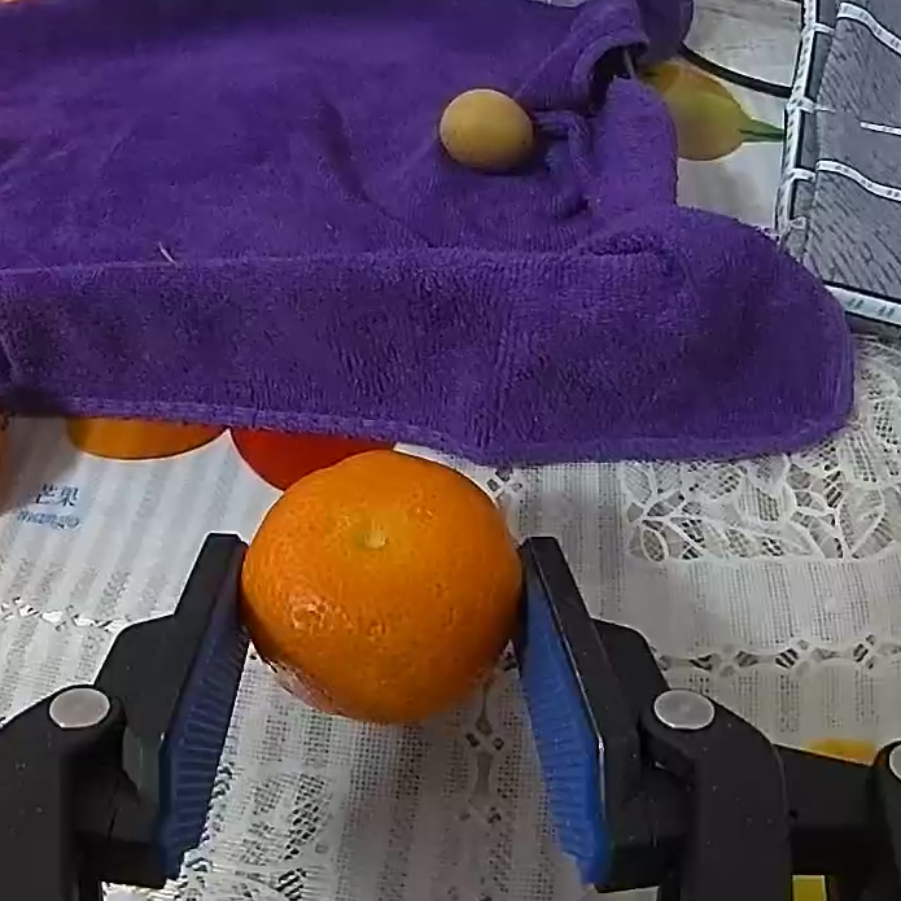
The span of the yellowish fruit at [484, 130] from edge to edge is 3 centimeters.
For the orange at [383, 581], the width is 4 centimeters.
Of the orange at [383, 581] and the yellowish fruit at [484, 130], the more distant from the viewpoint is the yellowish fruit.
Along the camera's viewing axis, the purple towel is 23 centimeters out.
